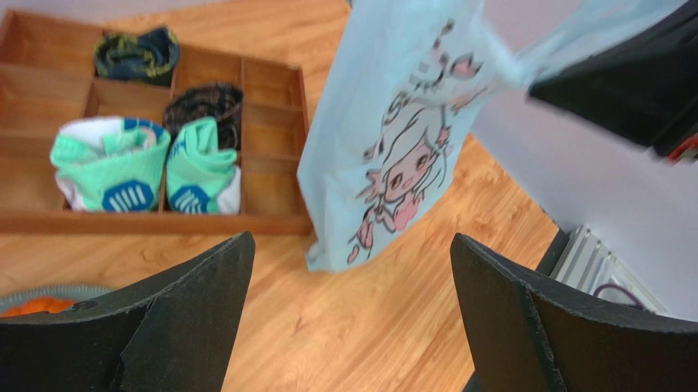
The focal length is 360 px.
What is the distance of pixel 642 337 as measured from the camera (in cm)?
5.1

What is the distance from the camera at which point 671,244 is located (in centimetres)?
63.3

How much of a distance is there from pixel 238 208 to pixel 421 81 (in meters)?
0.269

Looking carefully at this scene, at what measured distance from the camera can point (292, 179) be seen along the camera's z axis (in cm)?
49.5

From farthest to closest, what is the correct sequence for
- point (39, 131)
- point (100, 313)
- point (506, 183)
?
point (506, 183) > point (39, 131) > point (100, 313)

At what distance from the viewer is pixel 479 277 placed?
11.7 centimetres

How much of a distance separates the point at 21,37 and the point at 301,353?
1.618 feet

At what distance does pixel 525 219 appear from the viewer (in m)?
0.659

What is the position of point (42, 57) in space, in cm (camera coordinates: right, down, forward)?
(-38.3, -17.4, 43.0)

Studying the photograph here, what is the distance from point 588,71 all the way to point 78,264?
0.471 m

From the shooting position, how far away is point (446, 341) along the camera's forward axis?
47.9cm

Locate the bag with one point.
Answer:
[401, 122]

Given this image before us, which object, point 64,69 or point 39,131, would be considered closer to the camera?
point 39,131

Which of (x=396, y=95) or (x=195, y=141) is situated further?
(x=195, y=141)

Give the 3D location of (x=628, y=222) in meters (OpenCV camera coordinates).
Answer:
(0.521, 0.044, 0.664)

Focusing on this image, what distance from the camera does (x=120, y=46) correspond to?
1.411 ft

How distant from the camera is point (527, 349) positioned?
84 millimetres
